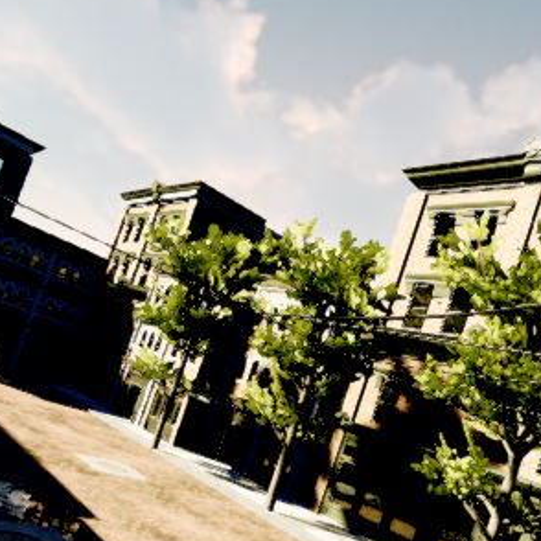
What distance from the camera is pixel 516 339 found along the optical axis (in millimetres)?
14590

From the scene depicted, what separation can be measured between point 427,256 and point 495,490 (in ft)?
32.1

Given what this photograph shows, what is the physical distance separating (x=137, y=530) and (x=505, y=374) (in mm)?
9288

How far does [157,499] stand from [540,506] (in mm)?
11444

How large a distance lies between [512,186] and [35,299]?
31.4m

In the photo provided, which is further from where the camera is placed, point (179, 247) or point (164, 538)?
point (179, 247)

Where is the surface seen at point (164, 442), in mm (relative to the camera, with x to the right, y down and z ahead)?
(-5367, 8833, 28670)

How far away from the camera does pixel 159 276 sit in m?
36.2

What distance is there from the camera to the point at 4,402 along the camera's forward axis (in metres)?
25.0

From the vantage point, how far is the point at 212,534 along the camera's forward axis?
1462 centimetres

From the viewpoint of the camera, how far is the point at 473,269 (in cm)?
1564

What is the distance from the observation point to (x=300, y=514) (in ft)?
70.1

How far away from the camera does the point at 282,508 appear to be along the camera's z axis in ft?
69.5

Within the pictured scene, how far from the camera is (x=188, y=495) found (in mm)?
18451

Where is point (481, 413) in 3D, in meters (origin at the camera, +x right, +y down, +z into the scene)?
(5.25, 3.64, 14.46)

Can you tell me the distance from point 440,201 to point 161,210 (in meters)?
21.8

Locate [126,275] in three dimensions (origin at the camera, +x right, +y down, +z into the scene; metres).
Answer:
(-10.23, 0.62, 41.66)

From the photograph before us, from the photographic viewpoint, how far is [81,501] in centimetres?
1357

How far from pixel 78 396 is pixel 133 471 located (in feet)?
62.6
